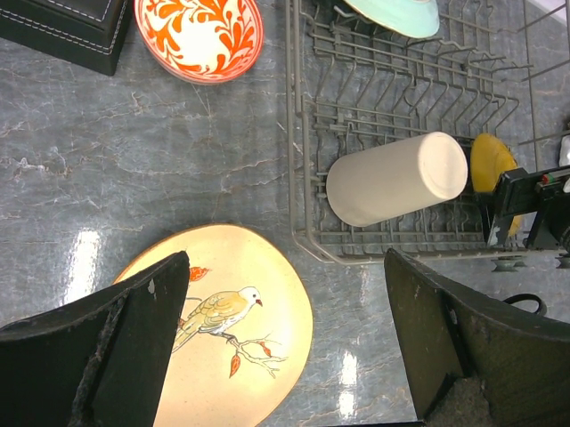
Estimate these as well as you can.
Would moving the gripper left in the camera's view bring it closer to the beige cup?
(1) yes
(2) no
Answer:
2
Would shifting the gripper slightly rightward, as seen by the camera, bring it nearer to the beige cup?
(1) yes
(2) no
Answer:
1
